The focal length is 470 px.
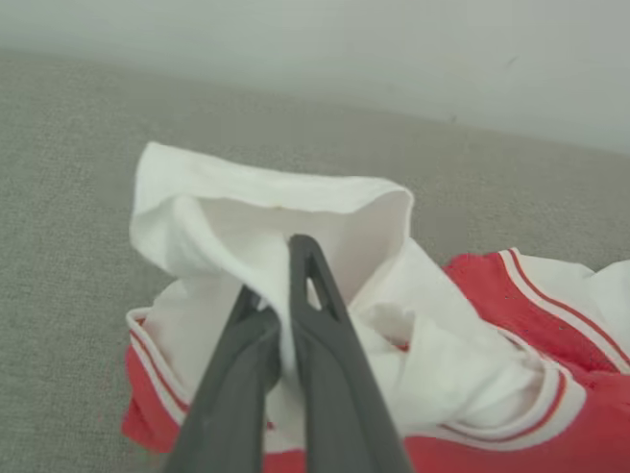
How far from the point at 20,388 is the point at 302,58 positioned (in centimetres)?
42.0

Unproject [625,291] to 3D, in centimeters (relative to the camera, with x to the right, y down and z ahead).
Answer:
(18.7, 3.3, 29.7)

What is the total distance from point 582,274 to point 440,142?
0.143 meters

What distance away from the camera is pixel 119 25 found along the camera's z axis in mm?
462

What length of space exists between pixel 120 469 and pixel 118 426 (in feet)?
0.054

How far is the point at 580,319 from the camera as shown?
0.272 meters

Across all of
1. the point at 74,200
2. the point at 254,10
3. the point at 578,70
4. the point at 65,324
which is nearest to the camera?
the point at 65,324

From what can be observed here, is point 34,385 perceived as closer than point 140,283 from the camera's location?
Yes

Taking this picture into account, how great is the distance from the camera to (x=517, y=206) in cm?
35.0

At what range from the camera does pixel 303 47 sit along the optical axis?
49.3 cm

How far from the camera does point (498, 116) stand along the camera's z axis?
57.9 cm

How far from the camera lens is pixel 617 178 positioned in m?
0.419

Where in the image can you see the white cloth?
(244,206)

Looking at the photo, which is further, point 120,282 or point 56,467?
point 120,282

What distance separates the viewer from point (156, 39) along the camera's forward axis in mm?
477

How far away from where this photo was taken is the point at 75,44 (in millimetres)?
475

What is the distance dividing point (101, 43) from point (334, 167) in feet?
1.083

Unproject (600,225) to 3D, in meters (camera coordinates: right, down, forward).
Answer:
(0.210, -0.009, 0.360)
